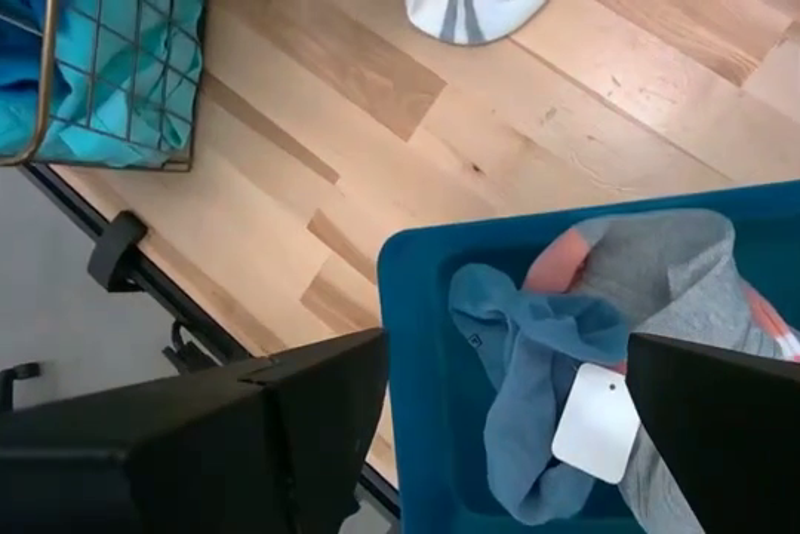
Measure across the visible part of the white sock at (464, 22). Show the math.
True size ≈ 7.5 cm
Edges: (411, 22), (525, 22)
Apparent size = 525 - 411 = 114 px
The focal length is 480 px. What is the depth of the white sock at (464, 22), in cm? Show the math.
Distance from the camera = focal length × true size / apparent size = 480 × 7.5 / 114 = 31.6 cm
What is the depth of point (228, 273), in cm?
35.4
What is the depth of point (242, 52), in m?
0.350
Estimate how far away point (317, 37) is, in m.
0.334
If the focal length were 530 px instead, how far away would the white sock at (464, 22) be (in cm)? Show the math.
Distance from the camera = focal length × true size / apparent size = 530 × 7.5 / 114 = 34.9 cm
